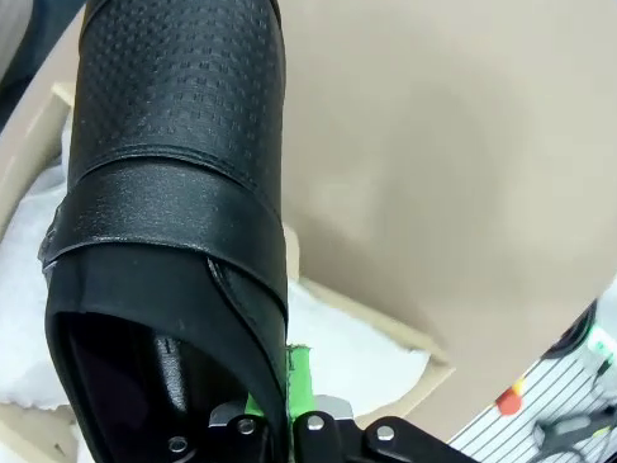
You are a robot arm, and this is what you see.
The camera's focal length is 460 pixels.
How far are the spot at pixel (245,352) and the black shoe @ (181,128) from each other? 5.3 centimetres
How far are the spot at pixel (228,341) and the spot at pixel (483,15) from each other? 35.2 centimetres
How far are the spot at pixel (297,414) and the spot at pixel (507,161) from each other? 32.8 centimetres
